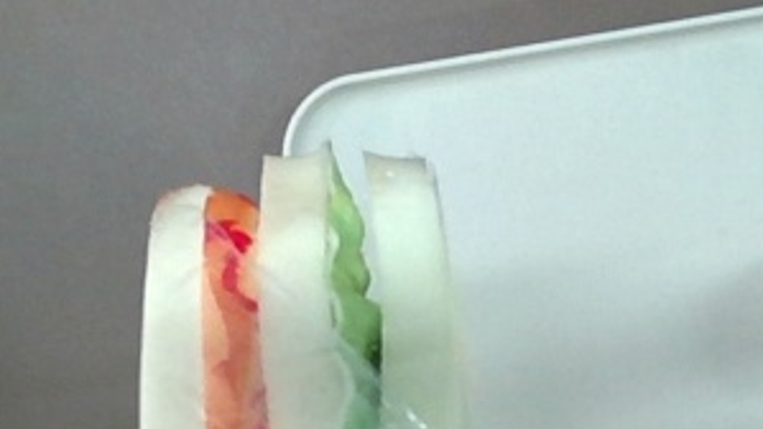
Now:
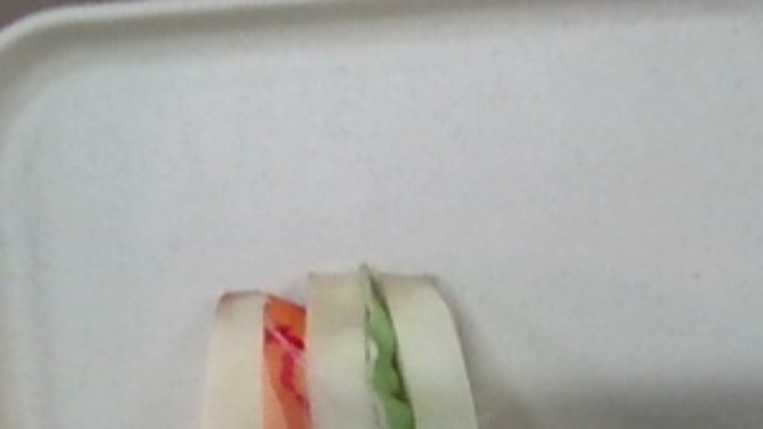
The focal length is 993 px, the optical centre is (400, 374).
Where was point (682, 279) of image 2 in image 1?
[649, 175]
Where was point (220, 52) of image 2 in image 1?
[418, 89]
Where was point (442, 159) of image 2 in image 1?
[532, 130]
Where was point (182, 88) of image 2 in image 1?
[401, 108]
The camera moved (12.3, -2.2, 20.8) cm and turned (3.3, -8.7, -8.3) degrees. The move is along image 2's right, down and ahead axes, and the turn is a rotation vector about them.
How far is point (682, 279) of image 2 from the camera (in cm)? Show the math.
Same point in image 1: (649, 175)
Lens distortion: small
With the camera's turn undone = (649, 175) rotated by (-3.3, 8.7, 8.3) degrees = (837, 276)
Disparity in x = 837 - 682 = 155 px
Pixels from centre = 837 - 400 = 437 px
Depth = (focal length * move right - pixels from centre * move ahead) / disparity = (993 * 12.3 - 437 * 20.8) / 155 = (12213.9 - 9089.6) / 155 = 3124.3 / 155 = 20.2 cm
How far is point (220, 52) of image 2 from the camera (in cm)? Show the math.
Same point in image 1: (418, 89)
Lens distortion: small
With the camera's turn undone = (418, 89) rotated by (-3.3, 8.7, 8.3) degrees = (606, 162)
Disparity in x = 606 - 220 = 386 px
Pixels from centre = 606 - 400 = 206 px
Depth = (focal length * move right - pixels from centre * move ahead) / disparity = (993 * 12.3 - 206 * 20.8) / 386 = (12213.9 - 4284.8) / 386 = 7929.1 / 386 = 20.5 cm
